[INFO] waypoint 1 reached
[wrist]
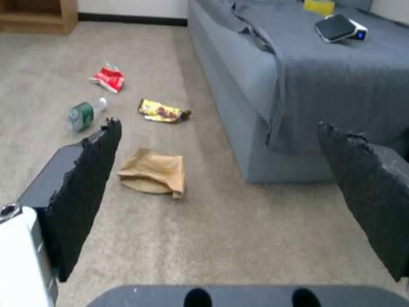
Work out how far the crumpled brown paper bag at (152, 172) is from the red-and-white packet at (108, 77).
Approx. 60.1 cm
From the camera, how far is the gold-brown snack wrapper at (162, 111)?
Approx. 93.1 cm
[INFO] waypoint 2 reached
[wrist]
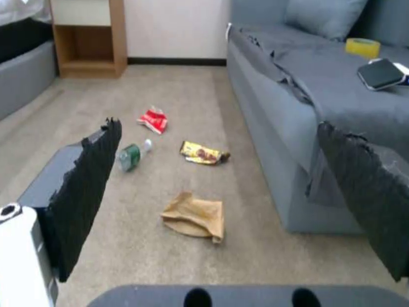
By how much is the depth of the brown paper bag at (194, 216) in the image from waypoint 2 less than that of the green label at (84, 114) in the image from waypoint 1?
11.4 cm
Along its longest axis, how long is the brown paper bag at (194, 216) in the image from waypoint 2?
Approx. 17.6 cm
